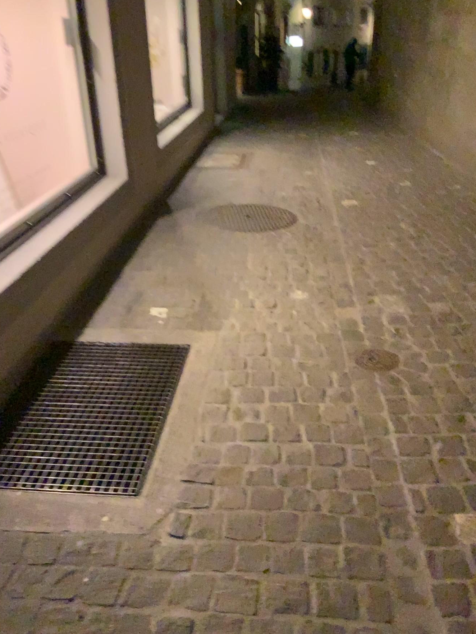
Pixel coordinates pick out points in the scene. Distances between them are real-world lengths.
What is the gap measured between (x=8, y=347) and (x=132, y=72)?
2346 mm

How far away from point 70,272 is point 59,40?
1.55 meters

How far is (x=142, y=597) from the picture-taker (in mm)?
1458

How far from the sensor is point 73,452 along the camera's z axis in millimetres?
1950

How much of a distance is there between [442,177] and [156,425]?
11.9 ft

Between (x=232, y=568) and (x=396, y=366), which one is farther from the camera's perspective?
(x=396, y=366)

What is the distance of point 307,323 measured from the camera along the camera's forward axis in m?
2.69

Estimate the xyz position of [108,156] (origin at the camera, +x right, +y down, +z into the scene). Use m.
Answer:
(-0.86, -1.07, 3.78)

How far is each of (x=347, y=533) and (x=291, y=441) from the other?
1.36ft

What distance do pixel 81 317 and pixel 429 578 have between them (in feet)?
6.33

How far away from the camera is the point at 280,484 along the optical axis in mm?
1788

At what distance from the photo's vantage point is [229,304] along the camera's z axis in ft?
9.46

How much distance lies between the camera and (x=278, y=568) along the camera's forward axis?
1514mm

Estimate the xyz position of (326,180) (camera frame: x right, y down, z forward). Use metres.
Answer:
(0.75, -1.16, 4.82)

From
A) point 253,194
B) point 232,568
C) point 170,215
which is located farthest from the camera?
point 253,194

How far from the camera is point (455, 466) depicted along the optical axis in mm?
1818

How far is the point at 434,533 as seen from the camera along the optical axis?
5.25 feet

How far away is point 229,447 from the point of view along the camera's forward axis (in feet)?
6.40

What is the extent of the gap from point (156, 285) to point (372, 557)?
192cm

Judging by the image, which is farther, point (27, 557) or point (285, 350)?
point (285, 350)

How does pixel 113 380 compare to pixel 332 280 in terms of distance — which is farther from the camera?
pixel 332 280

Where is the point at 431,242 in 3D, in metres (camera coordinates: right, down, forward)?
(1.19, -0.46, 3.50)

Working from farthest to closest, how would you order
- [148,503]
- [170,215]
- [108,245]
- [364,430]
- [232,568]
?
[170,215] → [108,245] → [364,430] → [148,503] → [232,568]
